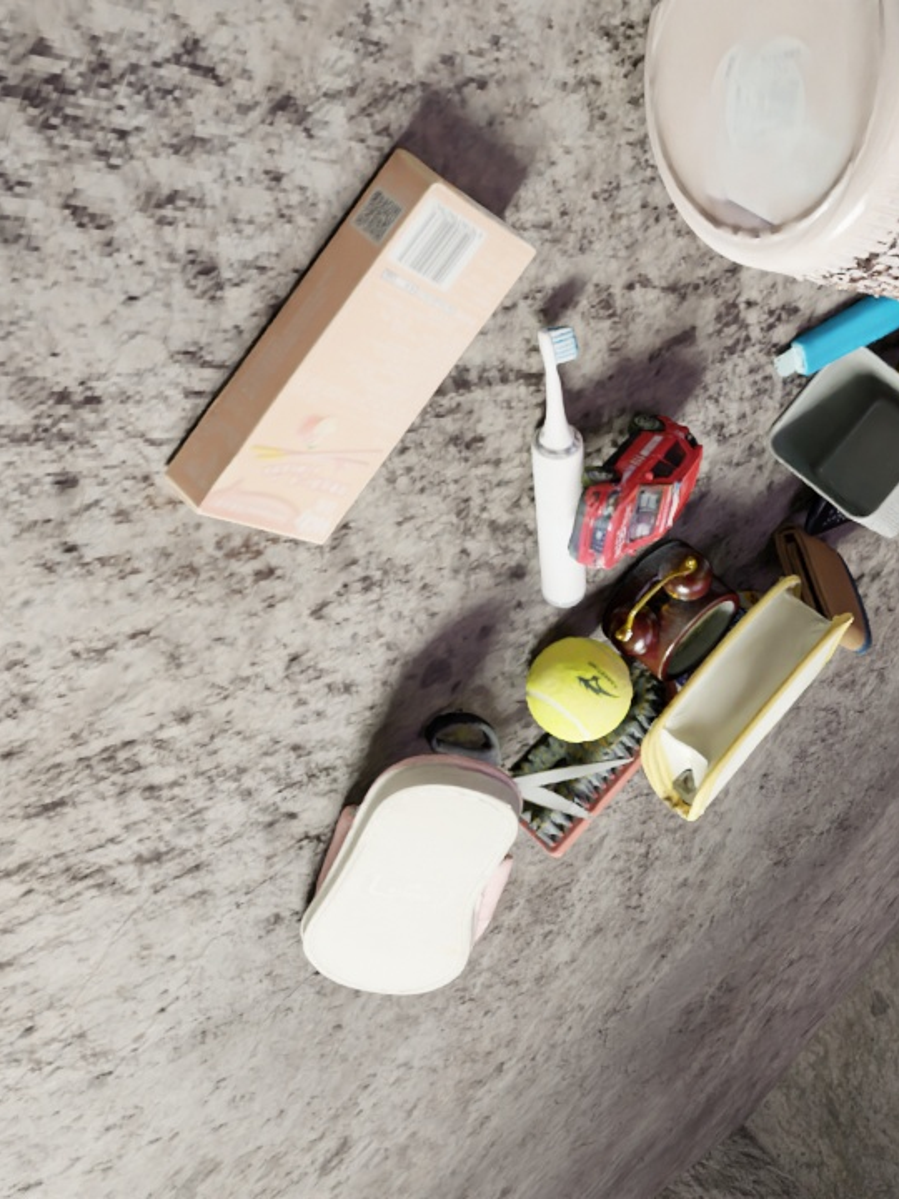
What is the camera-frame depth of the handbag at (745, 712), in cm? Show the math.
Opposite edges: (811, 607), (656, 794)
True span parallel to the image plane ≈ 16.8 cm
Apparent span = √((811 - 656)² + (794 - 607)²) = 243 px
Focal length ≈ 1530 px
Distance from the camera = focal length × true span / apparent span = 1530 × 16.8 / 243 = 105.8 cm
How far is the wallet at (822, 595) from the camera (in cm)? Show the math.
Opposite edges: (781, 526), (867, 649)
True span parallel to the image plane ≈ 11.2 cm
Apparent span = √((867 - 781)² + (649 - 526)²) = 150 px
Distance from the camera = focal length × true span / apparent span = 1530 × 11.2 / 150 = 114.2 cm
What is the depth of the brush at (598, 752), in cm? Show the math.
Opposite edges: (660, 682), (522, 826)
True span parallel to the image plane ≈ 13.9 cm
Apparent span = √((660 - 522)² + (826 - 682)²) = 199 px
Distance from the camera = focal length × true span / apparent span = 1530 × 13.9 / 199 = 106.9 cm
